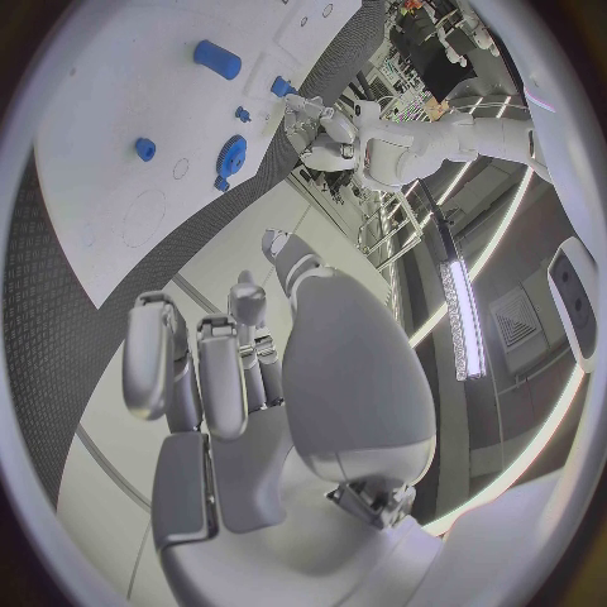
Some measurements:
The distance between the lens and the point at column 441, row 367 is 1.8 m.
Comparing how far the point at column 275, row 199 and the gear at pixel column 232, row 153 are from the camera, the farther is the point at column 275, row 199.
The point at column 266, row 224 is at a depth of 1.2 m.
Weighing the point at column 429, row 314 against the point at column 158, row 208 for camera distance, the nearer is the point at column 158, row 208.
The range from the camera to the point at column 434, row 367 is 1.9 m.
